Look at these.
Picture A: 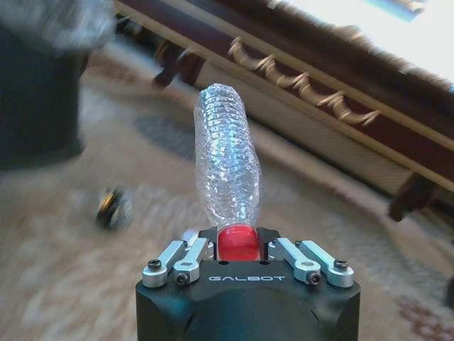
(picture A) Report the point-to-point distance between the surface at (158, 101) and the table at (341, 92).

Approx. 34.4 inches

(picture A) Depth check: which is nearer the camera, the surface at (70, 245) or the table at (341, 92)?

The surface at (70, 245)

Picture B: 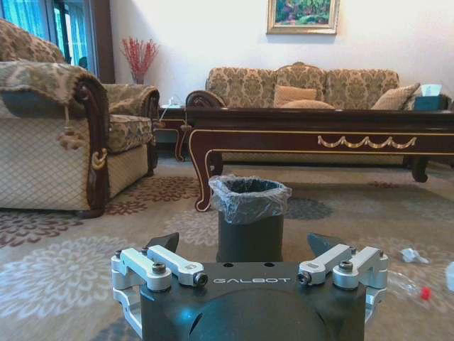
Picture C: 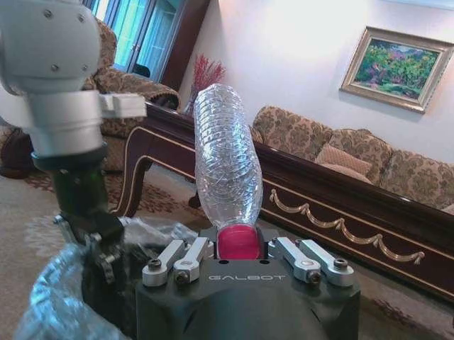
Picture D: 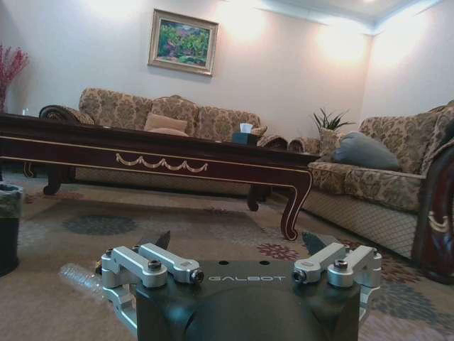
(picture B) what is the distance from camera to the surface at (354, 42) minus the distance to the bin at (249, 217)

Approx. 93.1 inches

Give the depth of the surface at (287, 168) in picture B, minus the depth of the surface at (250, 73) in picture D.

-44.1 inches

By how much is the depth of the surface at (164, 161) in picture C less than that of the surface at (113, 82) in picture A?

9.0 inches

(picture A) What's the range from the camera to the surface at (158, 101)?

Approx. 53.2 inches

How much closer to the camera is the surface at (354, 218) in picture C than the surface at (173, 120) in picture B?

71.1 inches

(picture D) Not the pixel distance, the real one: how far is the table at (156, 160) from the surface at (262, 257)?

Approx. 27.3 inches

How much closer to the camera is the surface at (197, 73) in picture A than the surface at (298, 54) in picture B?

44.9 inches

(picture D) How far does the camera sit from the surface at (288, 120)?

Approx. 149.5 inches

